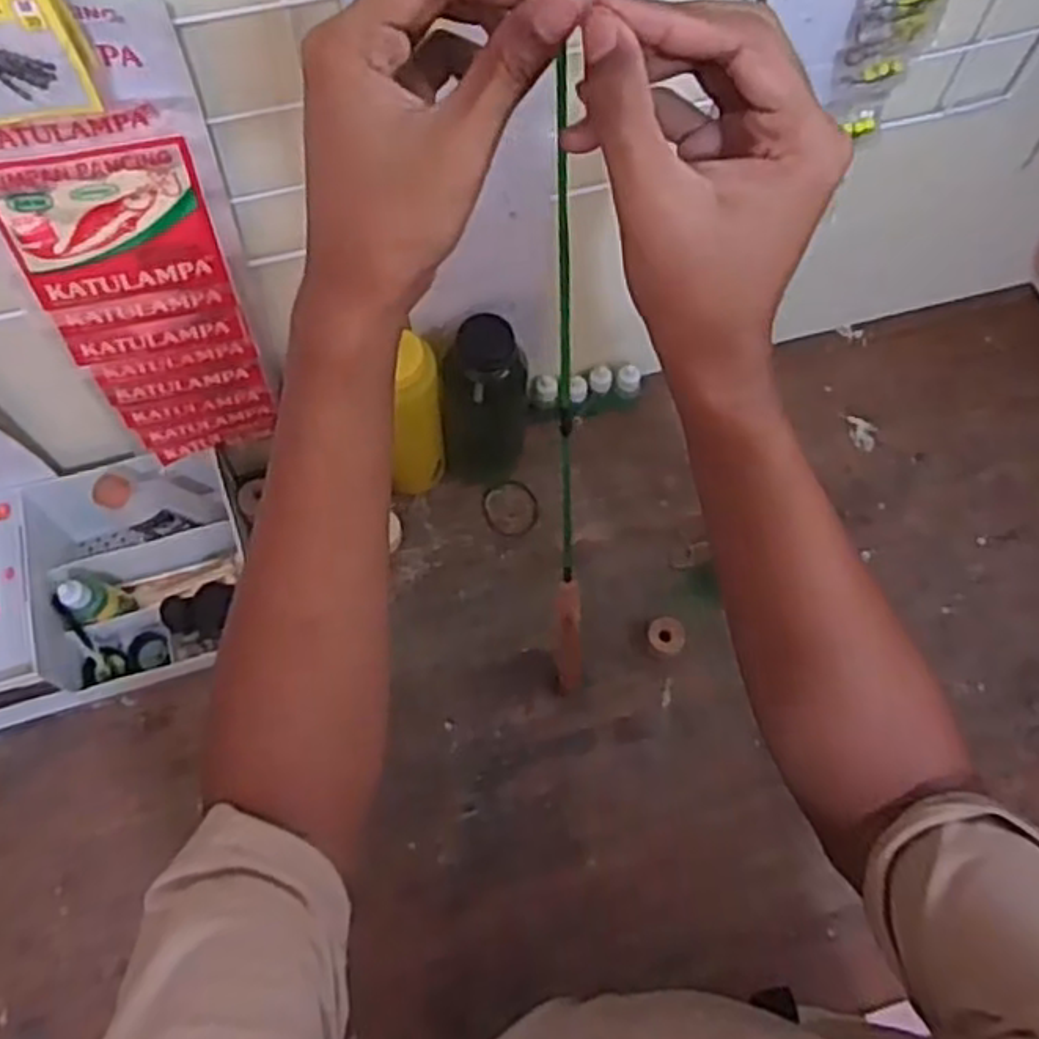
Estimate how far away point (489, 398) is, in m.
0.722
